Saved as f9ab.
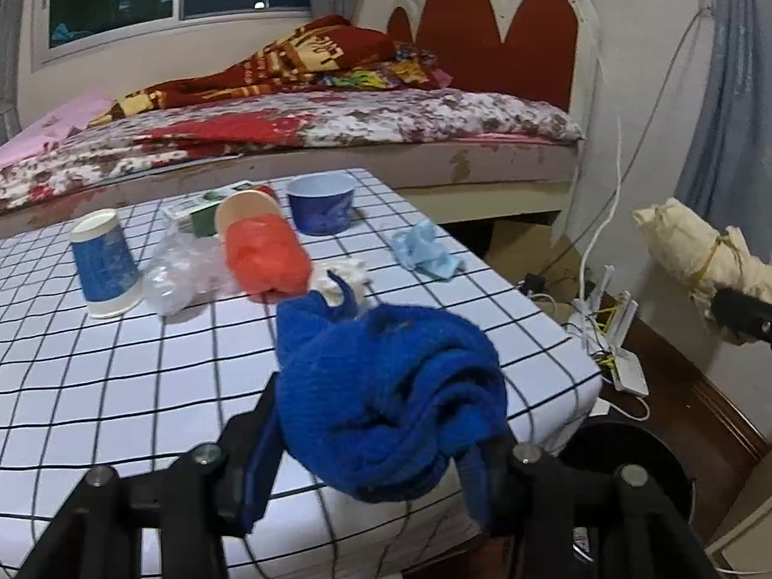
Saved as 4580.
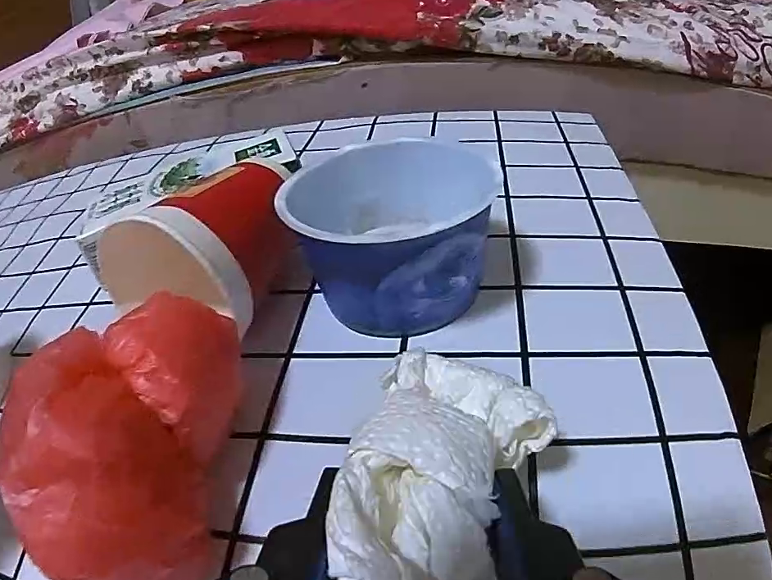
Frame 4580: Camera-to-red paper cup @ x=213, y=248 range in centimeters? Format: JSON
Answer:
{"answer_cm": 16.2}
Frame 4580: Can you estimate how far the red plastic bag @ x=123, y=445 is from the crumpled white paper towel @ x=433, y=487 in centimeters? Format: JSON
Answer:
{"answer_cm": 7.9}
